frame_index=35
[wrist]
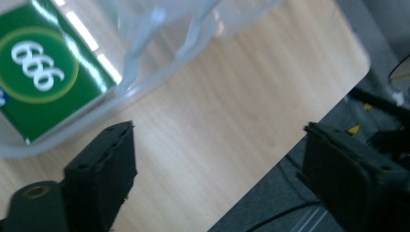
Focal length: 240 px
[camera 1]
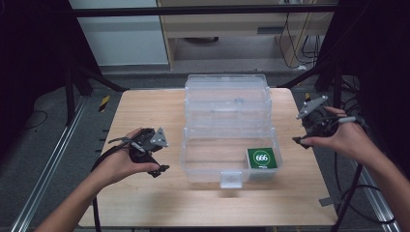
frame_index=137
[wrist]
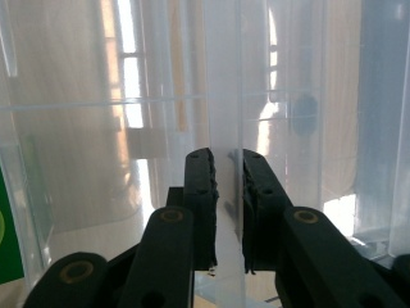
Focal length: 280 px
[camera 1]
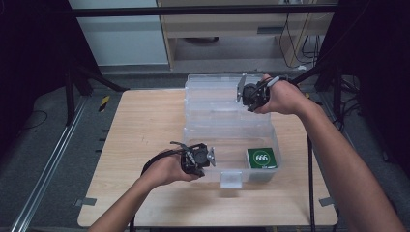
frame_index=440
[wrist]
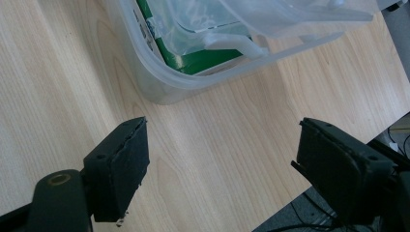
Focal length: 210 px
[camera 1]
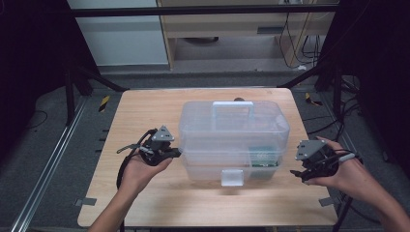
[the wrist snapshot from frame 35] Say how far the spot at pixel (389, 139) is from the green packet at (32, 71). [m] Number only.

1.425

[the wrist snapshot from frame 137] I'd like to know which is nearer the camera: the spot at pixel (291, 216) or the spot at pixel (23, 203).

spot at pixel (291, 216)

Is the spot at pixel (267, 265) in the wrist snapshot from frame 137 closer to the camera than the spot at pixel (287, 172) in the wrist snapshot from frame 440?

Yes

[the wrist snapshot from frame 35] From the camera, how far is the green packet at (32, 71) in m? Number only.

0.164

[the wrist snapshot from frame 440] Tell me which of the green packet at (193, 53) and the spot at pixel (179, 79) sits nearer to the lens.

spot at pixel (179, 79)

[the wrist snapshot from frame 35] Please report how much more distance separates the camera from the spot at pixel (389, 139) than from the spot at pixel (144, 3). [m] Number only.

0.878

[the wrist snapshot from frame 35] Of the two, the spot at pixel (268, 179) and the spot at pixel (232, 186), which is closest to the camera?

spot at pixel (232, 186)

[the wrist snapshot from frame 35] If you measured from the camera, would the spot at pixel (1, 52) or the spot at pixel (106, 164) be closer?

spot at pixel (106, 164)

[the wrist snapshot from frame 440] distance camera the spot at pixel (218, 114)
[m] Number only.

0.239

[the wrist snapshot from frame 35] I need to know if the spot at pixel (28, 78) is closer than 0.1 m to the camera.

No

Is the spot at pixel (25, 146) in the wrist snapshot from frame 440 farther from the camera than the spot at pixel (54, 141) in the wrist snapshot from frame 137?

No

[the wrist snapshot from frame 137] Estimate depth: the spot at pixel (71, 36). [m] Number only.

0.224

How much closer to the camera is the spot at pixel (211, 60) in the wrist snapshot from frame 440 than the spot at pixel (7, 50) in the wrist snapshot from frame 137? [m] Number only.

0.060

